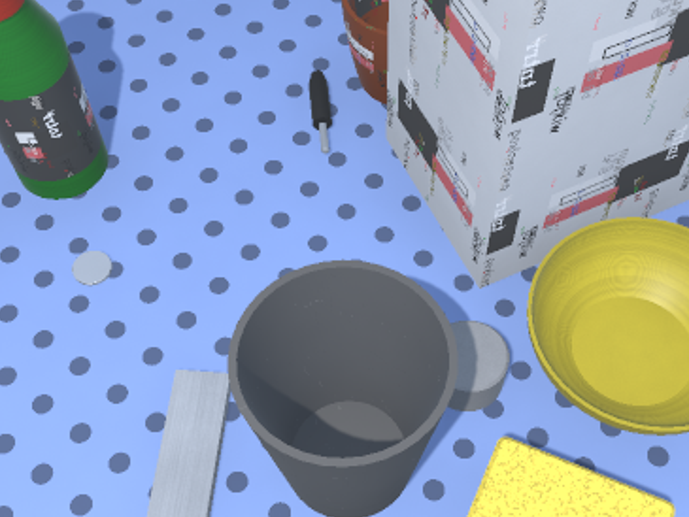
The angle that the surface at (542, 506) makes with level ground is 0 degrees.
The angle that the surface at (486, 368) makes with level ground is 0 degrees.
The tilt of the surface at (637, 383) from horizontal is 0 degrees.
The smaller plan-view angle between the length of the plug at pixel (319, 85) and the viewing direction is 3 degrees.
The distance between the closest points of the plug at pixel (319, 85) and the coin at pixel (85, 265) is 4.6 in.
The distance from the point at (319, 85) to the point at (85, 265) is 5.9 in.
